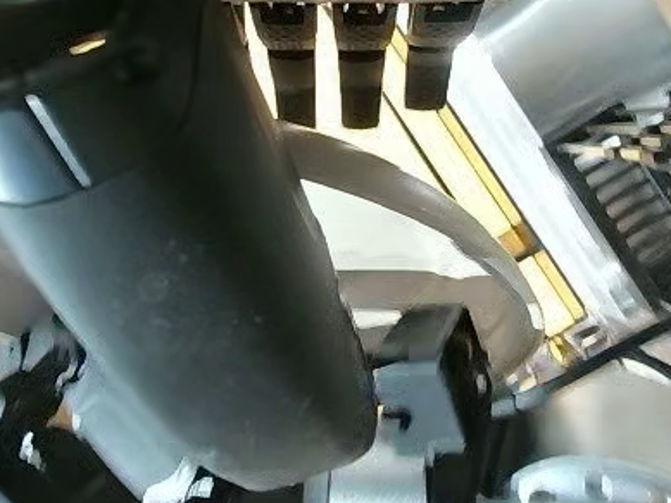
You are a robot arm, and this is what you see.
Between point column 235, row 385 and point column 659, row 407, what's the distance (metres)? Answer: I get 0.116 metres.
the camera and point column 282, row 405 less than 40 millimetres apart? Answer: No.
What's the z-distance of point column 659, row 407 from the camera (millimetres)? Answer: About 135 millimetres.
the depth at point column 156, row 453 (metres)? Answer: Depth: 0.171 metres.
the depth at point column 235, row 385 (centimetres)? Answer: Its depth is about 7.0 centimetres.
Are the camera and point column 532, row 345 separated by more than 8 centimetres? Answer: Yes.
